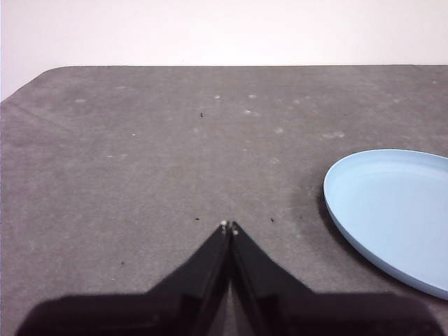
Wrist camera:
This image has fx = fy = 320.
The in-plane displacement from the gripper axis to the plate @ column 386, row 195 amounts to 169 mm to the right and 75 mm down.
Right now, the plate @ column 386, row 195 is 270 mm from the gripper tips.
